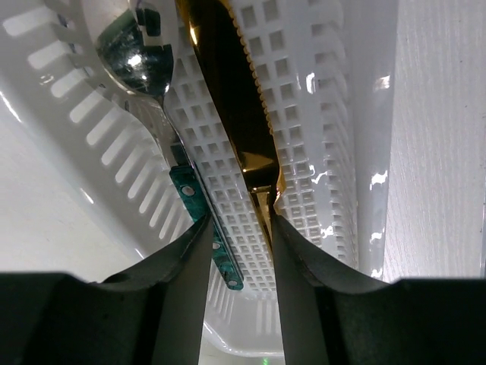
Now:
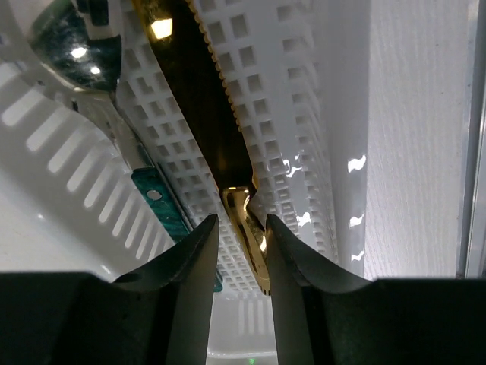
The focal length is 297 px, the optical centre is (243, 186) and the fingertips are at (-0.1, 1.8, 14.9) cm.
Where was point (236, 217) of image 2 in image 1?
[261, 217]
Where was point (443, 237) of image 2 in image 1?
[466, 249]
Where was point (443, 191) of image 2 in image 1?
[466, 202]
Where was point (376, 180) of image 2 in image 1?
[398, 188]
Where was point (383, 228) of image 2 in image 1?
[404, 237]
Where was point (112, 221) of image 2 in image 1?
[150, 214]
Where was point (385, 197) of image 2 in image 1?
[406, 205]
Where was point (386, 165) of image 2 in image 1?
[408, 174]
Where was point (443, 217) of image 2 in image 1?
[465, 228]
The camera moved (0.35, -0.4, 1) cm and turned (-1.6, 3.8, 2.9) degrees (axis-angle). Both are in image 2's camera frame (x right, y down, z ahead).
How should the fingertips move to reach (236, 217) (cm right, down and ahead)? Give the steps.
Same point in image 1: (261, 217)
Lens distortion: small
With the camera's turn undone = (261, 217) rotated by (1.6, -3.8, -2.9) degrees = (243, 208)
Parallax in y = 208 − 217 = -9 px, too small to triangulate
Estimated depth ≈ 13.3 cm
Right of the camera = (x − centre x) × depth ÷ focal length = (236 − 243) × 13.3 ÷ 297 = -0.3 cm
Down from the camera = (y − centre y) × depth ÷ focal length = (217 − 186) × 13.3 ÷ 297 = 1.4 cm
From the fingertips = (right, down, depth) − fingertips = (-0.3, 1.4, 13.3) − (-0.1, 1.8, 14.9) = (-0.2, -0.4, -1.6) cm
Between the fingers? maybe
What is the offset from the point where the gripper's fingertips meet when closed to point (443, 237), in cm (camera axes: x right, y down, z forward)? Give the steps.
Same point in image 1: (466, 249)
Lens distortion: small, but the point shifts too little to triangulate reliably
Estimated depth ≈ 17.4 cm
Right of the camera ≈ 11.9 cm
Down from the camera ≈ 3.0 cm
From the fingertips = (right, down, depth) − fingertips = (11.9, 3.0, 17.4) − (-0.1, 1.8, 14.9) = (12.0, 1.2, 2.5) cm
Between the fingers? no
